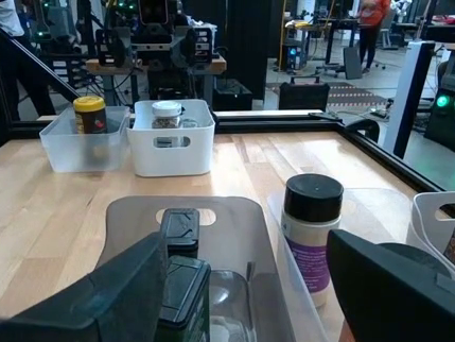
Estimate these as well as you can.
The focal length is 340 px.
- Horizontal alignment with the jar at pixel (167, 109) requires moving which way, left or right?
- left
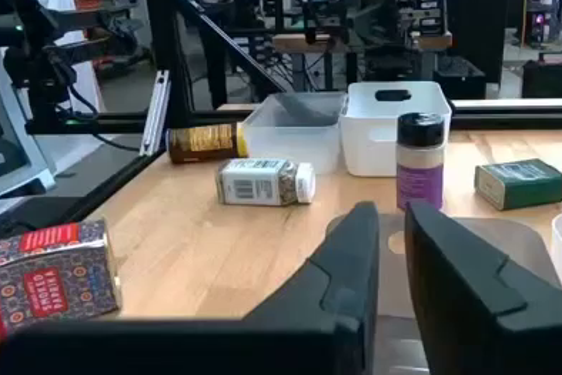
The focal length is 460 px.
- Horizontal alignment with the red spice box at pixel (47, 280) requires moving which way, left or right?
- left
